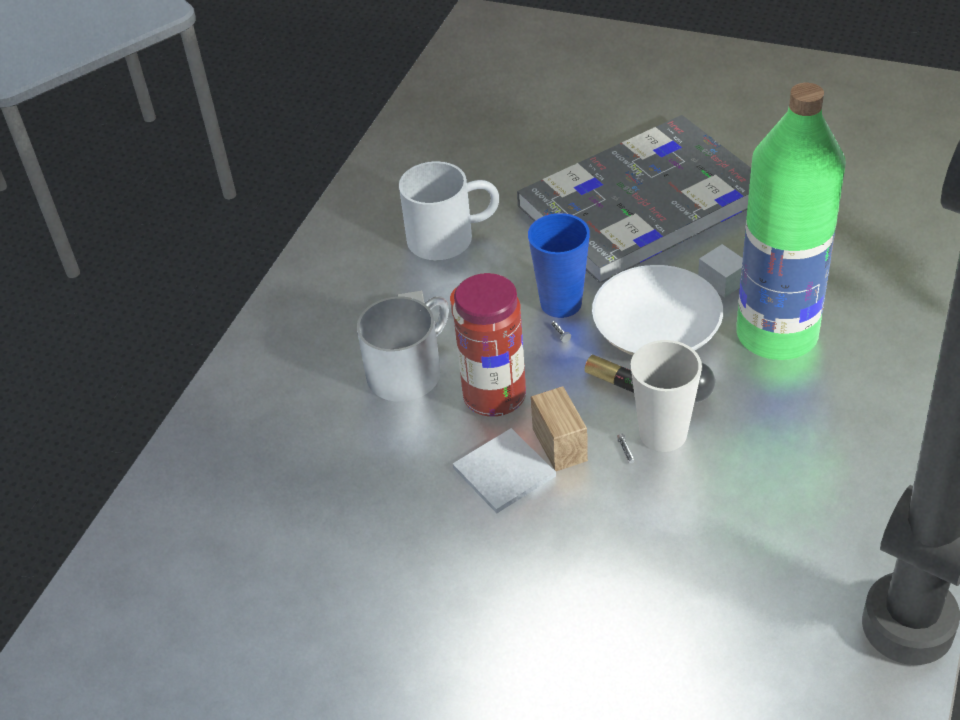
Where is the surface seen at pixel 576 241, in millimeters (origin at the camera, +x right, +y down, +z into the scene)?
(105, -129, 1486)

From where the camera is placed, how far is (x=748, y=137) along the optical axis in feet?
5.608

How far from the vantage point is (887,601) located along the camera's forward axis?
118.6cm

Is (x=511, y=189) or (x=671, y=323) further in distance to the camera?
(x=511, y=189)

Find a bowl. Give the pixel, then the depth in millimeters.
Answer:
(657,308), 1506 millimeters

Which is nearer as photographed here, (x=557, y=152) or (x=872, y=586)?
(x=872, y=586)

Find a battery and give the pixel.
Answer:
(609, 372)

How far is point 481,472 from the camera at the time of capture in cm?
135.9

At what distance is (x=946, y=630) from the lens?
116.8cm

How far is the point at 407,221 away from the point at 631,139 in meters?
0.314

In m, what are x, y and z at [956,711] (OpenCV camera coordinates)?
(0.711, 0.524, 2.031)

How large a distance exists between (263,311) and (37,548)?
1035 millimetres

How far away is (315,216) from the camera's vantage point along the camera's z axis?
166.2 cm

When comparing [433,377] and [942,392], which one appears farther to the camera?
[433,377]

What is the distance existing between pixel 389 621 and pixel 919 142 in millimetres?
911

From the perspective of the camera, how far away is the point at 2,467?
98.25 inches

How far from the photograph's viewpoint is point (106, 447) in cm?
251.1

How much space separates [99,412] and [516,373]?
1.415 metres

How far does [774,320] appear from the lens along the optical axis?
140.6 cm
